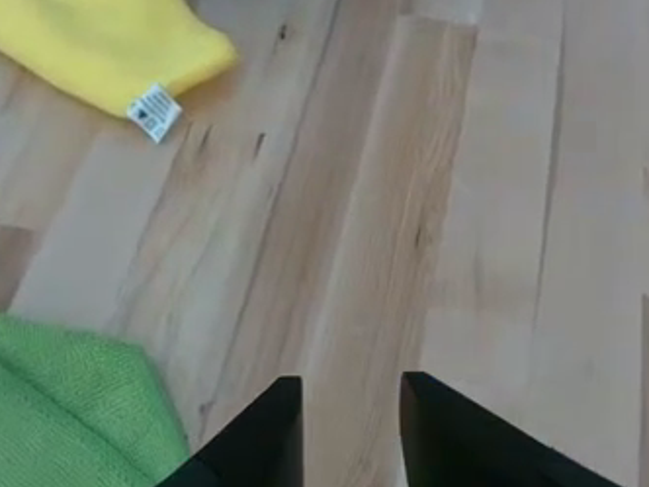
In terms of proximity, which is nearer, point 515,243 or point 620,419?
point 620,419

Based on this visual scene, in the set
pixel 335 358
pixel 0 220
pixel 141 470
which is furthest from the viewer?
pixel 0 220

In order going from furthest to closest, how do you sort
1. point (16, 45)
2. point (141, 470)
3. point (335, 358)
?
point (16, 45) → point (335, 358) → point (141, 470)

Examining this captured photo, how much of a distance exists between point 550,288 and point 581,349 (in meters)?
0.03

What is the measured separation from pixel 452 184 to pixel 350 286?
2.83 inches

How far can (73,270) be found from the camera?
0.897ft

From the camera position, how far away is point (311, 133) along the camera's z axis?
0.32m

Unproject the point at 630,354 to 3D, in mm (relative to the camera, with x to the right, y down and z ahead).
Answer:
(124, 45, 260)

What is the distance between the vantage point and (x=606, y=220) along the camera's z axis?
29.3 centimetres

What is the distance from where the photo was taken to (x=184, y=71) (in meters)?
0.31

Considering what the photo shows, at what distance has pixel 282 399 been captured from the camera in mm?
91

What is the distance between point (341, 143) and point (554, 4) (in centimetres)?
15.4

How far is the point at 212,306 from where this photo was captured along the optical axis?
26.6 centimetres

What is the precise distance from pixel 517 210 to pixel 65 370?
207 mm

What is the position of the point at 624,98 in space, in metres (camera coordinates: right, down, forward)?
(0.150, -0.072, 0.331)

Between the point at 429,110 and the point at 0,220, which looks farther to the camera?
the point at 429,110

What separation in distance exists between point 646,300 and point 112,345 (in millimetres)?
223

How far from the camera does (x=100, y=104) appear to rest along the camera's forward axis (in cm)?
31.2

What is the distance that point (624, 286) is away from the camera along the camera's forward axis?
276 millimetres

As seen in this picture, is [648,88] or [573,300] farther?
[648,88]

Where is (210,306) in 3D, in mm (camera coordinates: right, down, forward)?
(-49, 27, 266)

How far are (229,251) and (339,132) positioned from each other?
8.4 centimetres

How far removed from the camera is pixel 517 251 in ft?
0.93
